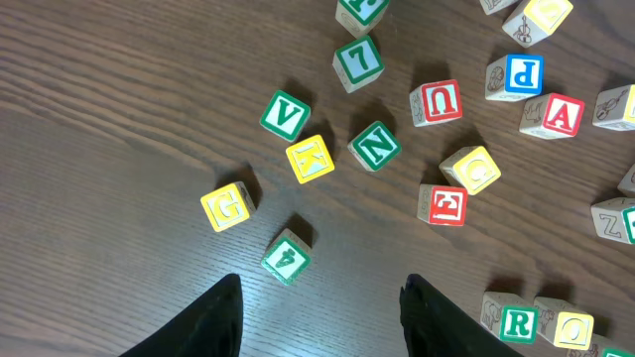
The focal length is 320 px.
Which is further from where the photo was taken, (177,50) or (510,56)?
(177,50)

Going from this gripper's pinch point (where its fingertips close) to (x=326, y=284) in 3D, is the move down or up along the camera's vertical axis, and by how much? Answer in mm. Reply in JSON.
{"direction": "down", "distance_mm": 59}

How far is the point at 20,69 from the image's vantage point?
270 mm

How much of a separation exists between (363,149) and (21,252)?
307 mm

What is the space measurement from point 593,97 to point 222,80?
0.328m

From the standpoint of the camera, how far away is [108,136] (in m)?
0.274

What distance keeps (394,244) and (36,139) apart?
323mm

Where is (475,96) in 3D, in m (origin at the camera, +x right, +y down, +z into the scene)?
(0.137, -0.073, 0.282)

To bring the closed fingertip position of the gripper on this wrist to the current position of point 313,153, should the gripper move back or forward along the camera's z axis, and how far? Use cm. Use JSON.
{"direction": "forward", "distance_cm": 15.4}

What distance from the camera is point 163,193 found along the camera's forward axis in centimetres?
27.8

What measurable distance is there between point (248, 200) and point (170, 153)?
0.266ft

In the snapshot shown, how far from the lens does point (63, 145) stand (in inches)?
10.78

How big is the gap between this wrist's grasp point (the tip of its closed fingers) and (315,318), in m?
0.212

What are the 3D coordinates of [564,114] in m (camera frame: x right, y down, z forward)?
(0.195, -0.052, 0.254)

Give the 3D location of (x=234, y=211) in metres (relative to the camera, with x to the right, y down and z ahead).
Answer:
(-0.066, 0.025, 0.250)

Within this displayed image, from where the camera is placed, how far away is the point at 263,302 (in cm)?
28.5

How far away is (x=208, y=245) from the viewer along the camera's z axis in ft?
0.922

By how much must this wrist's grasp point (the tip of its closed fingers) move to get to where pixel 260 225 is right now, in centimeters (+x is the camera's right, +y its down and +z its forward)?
(-5.1, 0.7, 18.6)

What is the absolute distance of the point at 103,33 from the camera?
271 mm

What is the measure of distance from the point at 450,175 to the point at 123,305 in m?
0.305

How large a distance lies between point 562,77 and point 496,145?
8.4cm

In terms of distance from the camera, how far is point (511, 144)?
28.5 cm

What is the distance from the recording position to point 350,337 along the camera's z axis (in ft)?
0.945

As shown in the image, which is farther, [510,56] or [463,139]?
[463,139]
